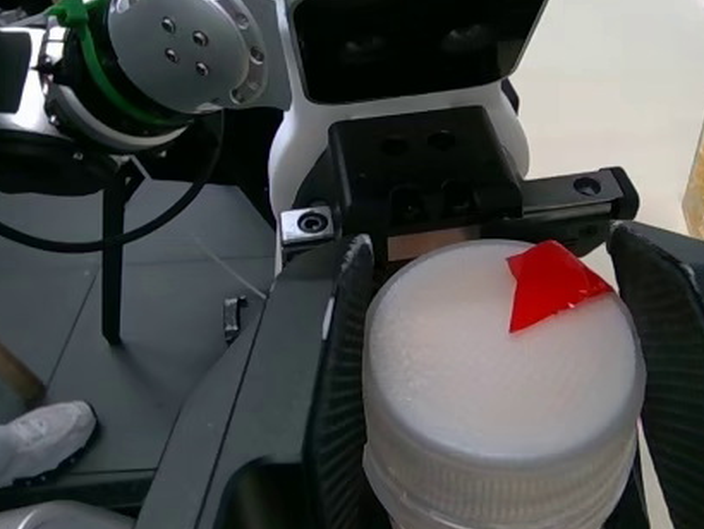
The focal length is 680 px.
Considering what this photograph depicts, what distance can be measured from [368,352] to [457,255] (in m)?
0.02

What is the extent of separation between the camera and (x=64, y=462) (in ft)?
3.71

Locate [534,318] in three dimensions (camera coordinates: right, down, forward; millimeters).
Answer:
(23, 7, 85)

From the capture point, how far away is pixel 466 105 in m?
0.14

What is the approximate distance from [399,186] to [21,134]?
0.697 feet

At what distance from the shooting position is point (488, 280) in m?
0.09

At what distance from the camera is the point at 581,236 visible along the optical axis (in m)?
0.14

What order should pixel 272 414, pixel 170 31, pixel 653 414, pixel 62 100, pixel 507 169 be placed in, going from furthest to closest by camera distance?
pixel 62 100, pixel 170 31, pixel 507 169, pixel 653 414, pixel 272 414

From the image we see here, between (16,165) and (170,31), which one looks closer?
(170,31)

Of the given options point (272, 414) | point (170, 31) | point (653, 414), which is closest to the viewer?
point (272, 414)

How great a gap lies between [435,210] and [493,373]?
0.05m

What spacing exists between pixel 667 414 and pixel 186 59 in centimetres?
20.0

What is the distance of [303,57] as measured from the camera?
11.0cm

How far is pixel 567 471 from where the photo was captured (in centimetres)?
7.5

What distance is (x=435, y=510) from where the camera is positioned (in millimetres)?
84

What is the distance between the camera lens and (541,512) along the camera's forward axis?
0.259 feet

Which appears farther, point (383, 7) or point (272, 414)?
point (383, 7)

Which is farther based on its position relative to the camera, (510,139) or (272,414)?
(510,139)

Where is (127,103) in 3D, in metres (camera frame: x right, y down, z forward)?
(-0.086, -0.062, 0.265)

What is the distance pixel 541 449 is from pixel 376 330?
0.087ft

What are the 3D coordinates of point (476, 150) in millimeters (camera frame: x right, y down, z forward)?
(25, -23, 132)

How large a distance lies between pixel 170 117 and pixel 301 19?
0.611ft

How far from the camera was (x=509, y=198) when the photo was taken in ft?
0.41
